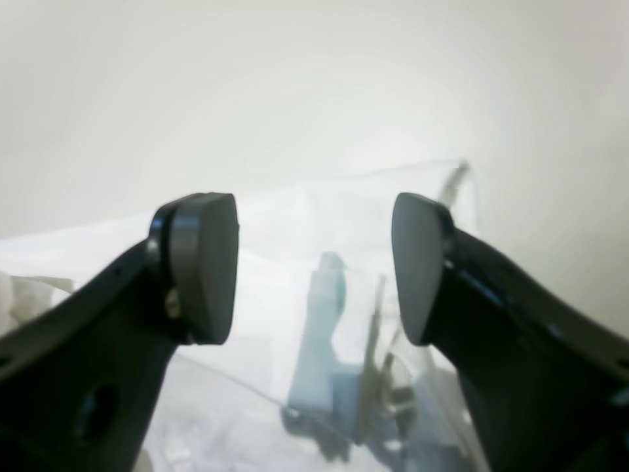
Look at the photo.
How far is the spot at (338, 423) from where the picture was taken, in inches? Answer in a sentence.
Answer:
It's roughly 7.9 inches from the lens.
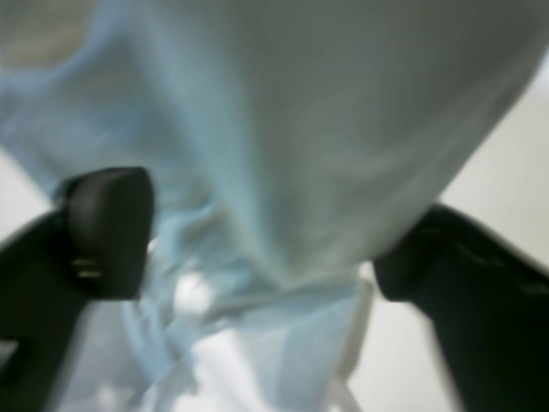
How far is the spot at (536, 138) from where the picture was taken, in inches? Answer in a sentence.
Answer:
It's roughly 13.8 inches from the lens.
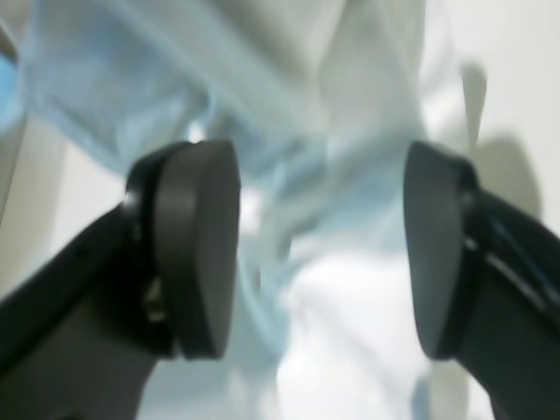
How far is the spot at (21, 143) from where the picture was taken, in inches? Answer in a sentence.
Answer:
It's roughly 27.6 inches from the lens.
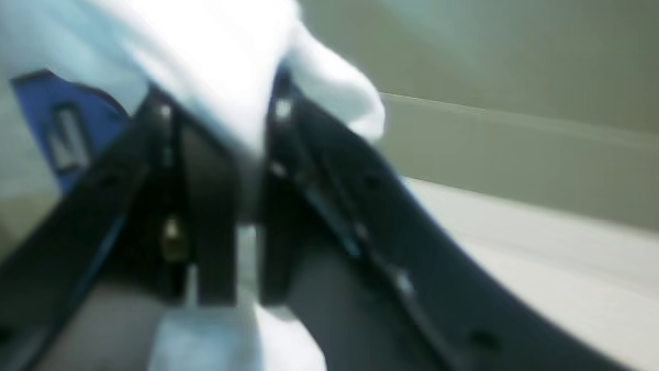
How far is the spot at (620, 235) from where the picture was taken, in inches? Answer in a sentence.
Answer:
It's roughly 22.0 inches from the lens.
